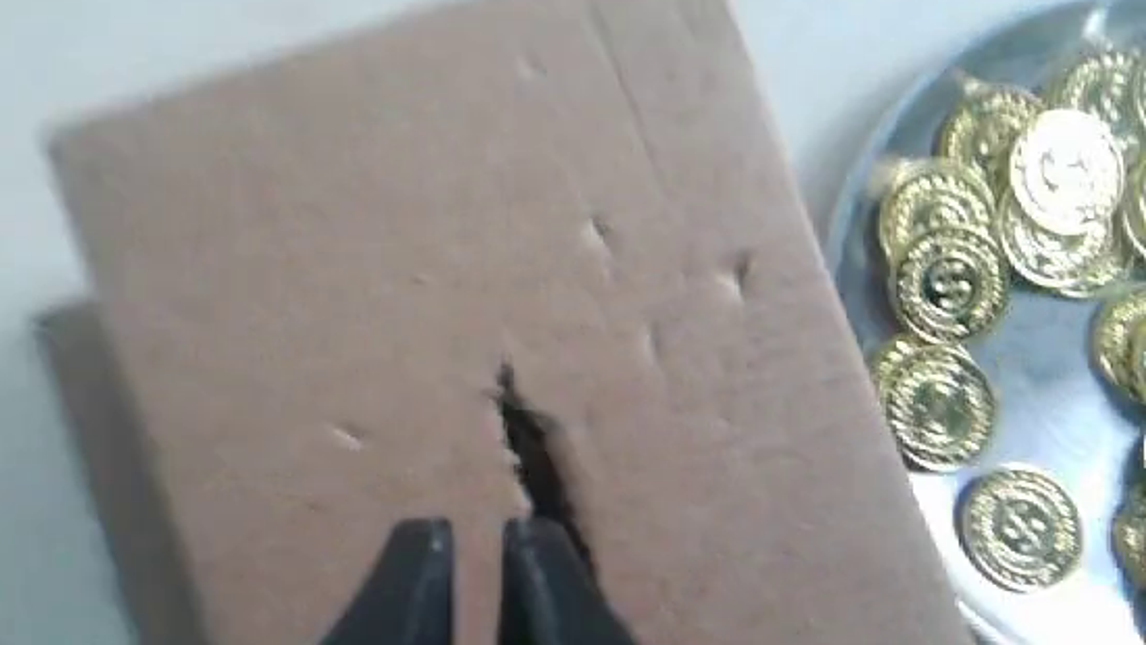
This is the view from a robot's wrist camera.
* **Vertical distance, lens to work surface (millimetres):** 298
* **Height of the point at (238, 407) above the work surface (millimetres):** 107
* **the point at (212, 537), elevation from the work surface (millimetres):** 106
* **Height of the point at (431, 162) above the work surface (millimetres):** 108
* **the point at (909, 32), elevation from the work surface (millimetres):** 0
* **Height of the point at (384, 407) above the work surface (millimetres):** 107
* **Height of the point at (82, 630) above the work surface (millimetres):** 0
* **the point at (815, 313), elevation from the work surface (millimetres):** 108
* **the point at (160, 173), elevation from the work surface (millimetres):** 108
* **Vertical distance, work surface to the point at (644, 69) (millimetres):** 108
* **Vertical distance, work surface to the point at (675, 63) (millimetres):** 108
